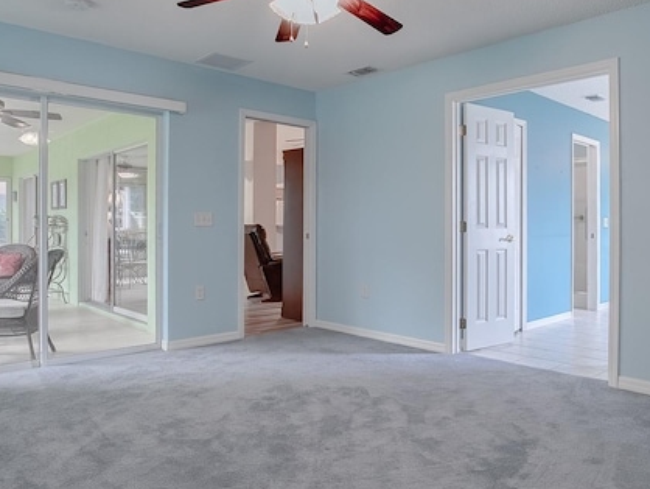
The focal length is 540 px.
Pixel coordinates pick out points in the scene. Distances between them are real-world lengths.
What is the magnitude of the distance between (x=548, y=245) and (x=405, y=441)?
397cm

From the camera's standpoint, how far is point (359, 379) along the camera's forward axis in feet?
12.3

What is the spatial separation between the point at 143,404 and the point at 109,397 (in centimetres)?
29

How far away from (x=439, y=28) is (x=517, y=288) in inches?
114

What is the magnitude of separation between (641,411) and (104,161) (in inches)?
192

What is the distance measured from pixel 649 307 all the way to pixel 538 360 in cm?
116

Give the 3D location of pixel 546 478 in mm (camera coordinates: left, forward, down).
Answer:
(-921, 2179, 971)

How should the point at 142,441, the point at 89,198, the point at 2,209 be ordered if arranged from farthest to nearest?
the point at 89,198 > the point at 2,209 > the point at 142,441

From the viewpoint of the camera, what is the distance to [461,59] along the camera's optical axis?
441 cm

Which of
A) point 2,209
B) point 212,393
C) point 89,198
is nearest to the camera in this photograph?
point 212,393

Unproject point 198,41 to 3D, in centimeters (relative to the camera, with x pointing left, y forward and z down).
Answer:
(95, 425, -154)

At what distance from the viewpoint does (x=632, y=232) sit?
335 centimetres

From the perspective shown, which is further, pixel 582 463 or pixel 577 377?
pixel 577 377

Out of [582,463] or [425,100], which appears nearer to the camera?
[582,463]

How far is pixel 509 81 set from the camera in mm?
4070

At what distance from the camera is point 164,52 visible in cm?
456

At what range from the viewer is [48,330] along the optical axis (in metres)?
4.49

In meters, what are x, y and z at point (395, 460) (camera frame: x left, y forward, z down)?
(-0.32, 2.41, 0.97)

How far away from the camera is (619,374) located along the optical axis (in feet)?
11.2

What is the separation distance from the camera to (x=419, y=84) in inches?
188

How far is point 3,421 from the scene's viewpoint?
10.1ft

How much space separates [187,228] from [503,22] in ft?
10.0

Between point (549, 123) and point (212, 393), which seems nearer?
point (212, 393)
